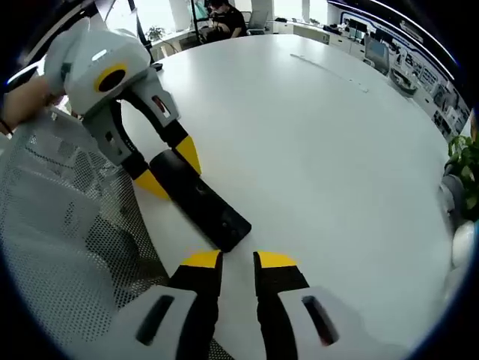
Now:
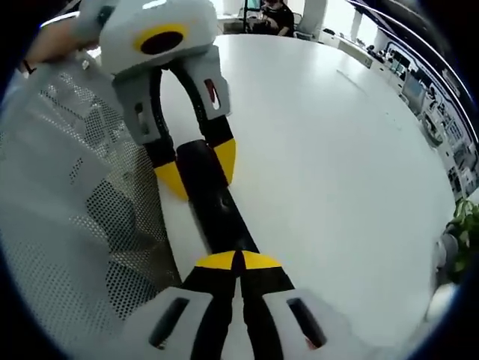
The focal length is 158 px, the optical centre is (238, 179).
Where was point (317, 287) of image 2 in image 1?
[315, 262]
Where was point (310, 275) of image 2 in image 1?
[303, 252]
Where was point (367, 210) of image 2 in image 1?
[348, 173]
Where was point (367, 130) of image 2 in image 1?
[330, 100]
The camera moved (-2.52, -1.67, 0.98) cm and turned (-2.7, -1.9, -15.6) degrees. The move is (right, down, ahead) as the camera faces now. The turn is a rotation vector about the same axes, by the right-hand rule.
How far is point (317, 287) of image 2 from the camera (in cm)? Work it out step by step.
Match in image 1: (315, 262)
Lens distortion: too large to triangulate
Depth by eye ≈ 11.9 cm
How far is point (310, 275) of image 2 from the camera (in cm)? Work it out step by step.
Match in image 1: (303, 252)
Lens distortion: too large to triangulate
Depth by eye ≈ 12.6 cm
